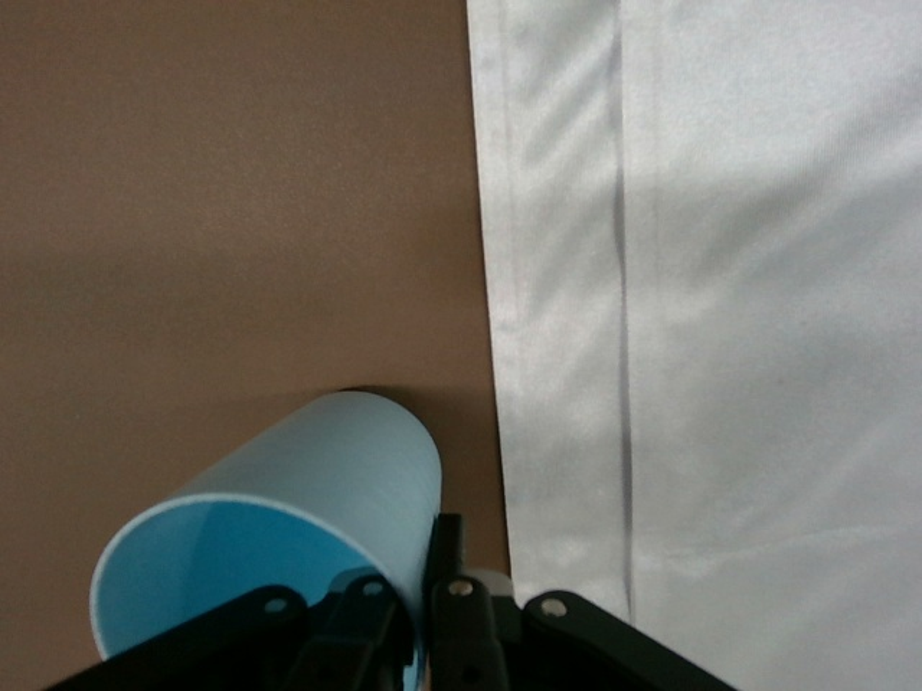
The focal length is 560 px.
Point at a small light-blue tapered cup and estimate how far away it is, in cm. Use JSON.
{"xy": [334, 490], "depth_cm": 11.8}
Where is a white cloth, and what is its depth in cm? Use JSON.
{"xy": [767, 490], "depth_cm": 19.2}
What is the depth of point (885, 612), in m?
0.201
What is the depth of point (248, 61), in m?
0.168
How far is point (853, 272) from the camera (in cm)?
17.2
